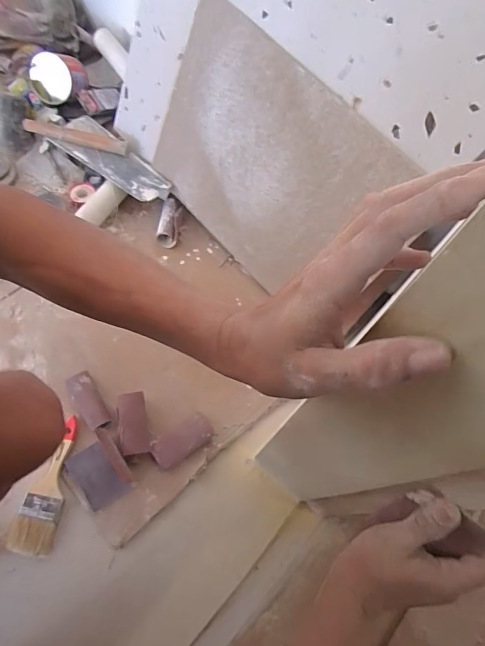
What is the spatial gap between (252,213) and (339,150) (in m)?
0.20

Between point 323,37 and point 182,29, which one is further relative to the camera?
point 182,29

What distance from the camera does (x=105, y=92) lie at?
97.6cm

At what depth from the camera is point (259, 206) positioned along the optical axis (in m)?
0.75

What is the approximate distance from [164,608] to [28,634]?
7.44 inches

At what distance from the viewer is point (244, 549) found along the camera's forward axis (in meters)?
0.66

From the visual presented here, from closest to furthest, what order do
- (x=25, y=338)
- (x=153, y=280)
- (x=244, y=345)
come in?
(x=244, y=345)
(x=153, y=280)
(x=25, y=338)

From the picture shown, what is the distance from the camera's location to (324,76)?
587 millimetres

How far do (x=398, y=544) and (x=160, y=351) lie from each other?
548 mm

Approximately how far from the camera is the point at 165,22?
70.6cm

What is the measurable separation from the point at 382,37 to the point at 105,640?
907mm

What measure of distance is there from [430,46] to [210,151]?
380mm

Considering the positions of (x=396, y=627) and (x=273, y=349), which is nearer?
(x=273, y=349)

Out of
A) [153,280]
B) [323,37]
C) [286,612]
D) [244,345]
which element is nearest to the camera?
[244,345]

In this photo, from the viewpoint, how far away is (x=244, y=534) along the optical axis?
0.67m

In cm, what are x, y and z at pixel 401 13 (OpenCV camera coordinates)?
(19.1, -37.2, 50.3)

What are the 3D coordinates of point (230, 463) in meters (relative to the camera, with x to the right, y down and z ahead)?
(-0.020, 0.239, 0.713)

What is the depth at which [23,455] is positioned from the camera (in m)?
0.36

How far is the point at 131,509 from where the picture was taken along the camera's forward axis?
66.3 cm

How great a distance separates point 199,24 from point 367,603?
0.79 metres

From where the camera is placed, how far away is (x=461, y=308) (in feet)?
0.56

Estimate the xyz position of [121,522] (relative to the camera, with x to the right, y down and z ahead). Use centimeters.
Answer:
(-19.0, 31.3, 65.7)

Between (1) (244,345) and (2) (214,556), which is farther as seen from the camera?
(2) (214,556)
